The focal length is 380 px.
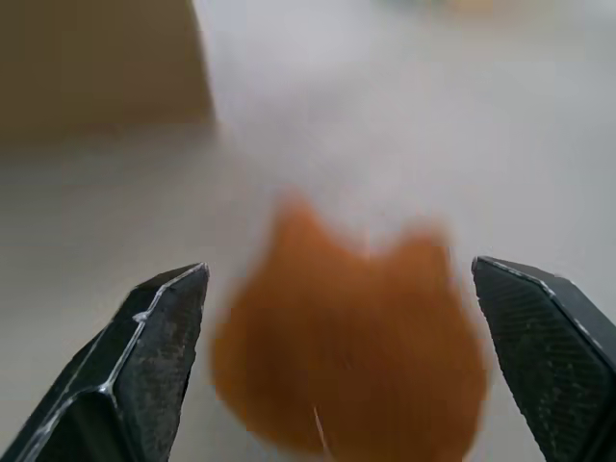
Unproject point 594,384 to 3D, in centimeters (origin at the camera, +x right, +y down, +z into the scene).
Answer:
(4.6, 2.4, 6.0)

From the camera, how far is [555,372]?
0.225 ft

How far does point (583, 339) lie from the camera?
0.062 metres

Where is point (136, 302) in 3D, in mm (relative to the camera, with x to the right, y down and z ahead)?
(-31, 14, 72)

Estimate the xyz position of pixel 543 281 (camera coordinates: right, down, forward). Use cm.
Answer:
(4.7, 1.0, 7.4)

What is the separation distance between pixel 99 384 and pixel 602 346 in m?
0.079

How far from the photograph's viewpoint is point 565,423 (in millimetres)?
66

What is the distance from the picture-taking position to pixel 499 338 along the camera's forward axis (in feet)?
0.293

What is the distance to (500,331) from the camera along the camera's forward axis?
0.291ft

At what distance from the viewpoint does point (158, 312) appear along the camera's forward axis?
71 mm

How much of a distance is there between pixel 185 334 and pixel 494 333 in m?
0.074

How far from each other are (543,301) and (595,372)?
15 mm

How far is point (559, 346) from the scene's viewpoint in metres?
0.067

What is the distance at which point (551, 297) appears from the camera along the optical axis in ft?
0.229

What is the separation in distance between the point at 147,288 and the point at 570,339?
0.079m

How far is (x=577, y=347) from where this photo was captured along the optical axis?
63mm
